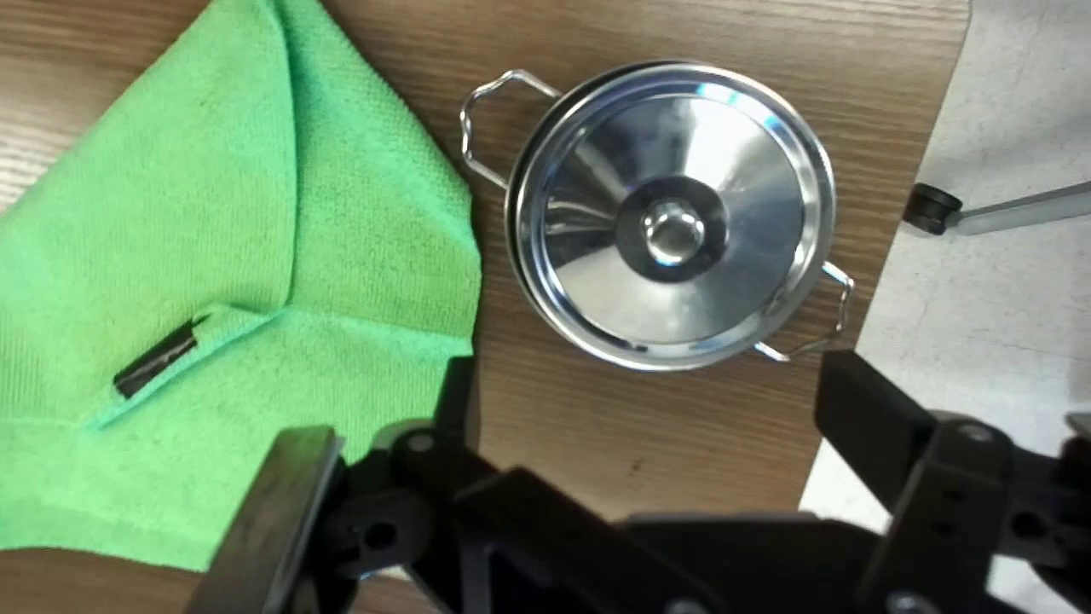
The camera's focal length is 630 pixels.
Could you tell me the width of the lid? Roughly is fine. Around 5 inches across.
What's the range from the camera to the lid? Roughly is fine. Depth: 9 inches.
